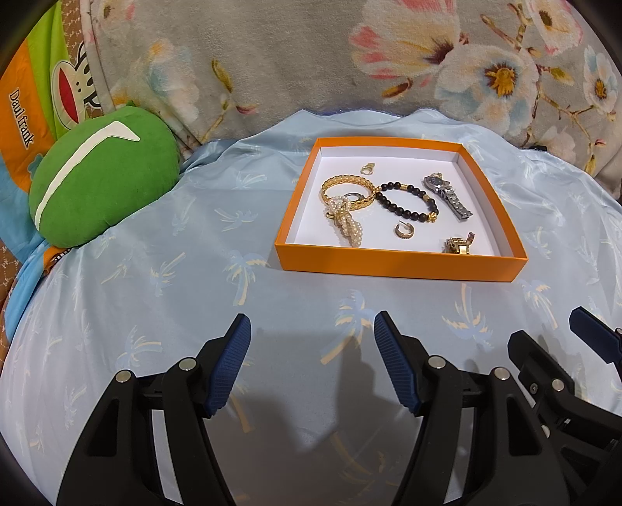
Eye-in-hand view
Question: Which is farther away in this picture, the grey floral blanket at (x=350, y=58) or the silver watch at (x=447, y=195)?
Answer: the grey floral blanket

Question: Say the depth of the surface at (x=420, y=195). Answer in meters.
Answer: around 0.237 meters

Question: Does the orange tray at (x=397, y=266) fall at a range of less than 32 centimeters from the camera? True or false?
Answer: true

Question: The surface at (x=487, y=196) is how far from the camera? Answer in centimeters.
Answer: around 20.3 centimeters

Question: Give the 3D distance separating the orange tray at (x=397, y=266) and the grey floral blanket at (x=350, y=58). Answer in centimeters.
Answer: around 32.6 centimeters

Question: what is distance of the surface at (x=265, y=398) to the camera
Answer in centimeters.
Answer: around 12.0 centimeters

